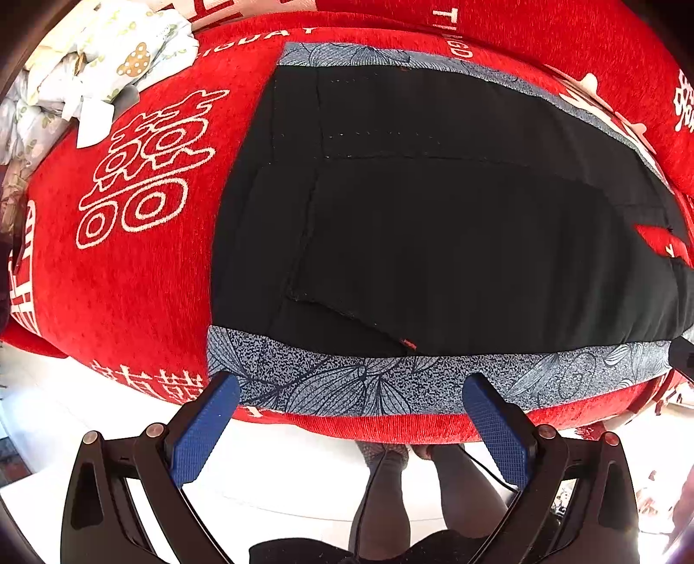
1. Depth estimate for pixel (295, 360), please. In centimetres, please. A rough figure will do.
16 cm
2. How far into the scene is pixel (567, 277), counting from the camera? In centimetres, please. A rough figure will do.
15 cm
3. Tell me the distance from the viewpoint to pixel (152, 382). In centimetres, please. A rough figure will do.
20 cm
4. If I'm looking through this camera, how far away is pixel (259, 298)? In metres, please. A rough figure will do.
0.16 m
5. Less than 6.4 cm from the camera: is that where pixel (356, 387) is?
No
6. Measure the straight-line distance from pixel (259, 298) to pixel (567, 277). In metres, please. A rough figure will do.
0.22 m
